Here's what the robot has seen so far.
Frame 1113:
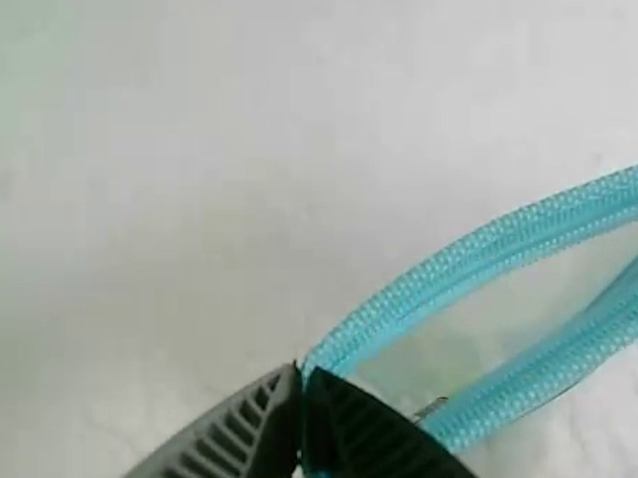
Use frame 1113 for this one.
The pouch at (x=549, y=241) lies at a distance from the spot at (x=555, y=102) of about 0.261m.
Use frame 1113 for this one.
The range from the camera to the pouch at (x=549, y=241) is 0.143m.
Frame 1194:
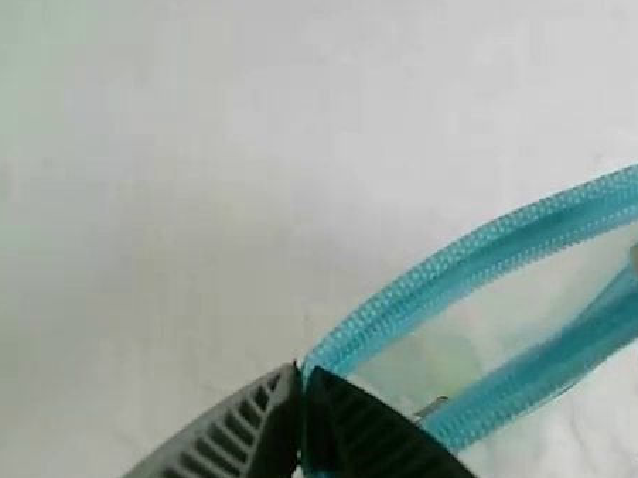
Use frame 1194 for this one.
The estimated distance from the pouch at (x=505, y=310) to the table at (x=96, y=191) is 0.235m.
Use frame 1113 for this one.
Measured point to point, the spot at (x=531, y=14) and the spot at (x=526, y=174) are 0.111m apart.
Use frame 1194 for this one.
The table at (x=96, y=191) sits 0.366m from the camera.
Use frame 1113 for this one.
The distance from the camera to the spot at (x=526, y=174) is 0.358m.
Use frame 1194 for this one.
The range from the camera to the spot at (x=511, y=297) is 0.337m.
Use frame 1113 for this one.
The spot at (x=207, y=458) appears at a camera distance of 0.099m.
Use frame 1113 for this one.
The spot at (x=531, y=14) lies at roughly 0.398m from the camera.
